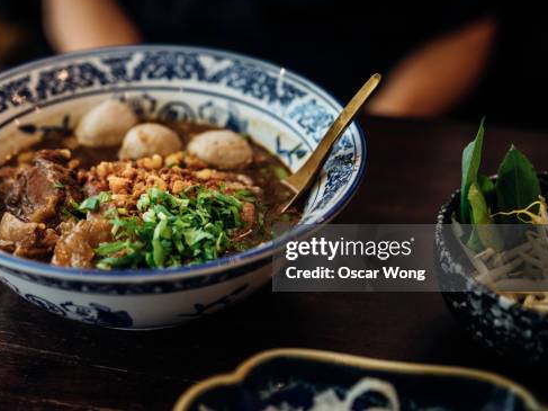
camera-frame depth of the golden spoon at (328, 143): 0.426 meters.
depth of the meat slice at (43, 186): 0.432 meters.
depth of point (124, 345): 0.395 meters.
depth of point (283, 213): 0.434 meters.
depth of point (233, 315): 0.408 meters.
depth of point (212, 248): 0.389 meters.
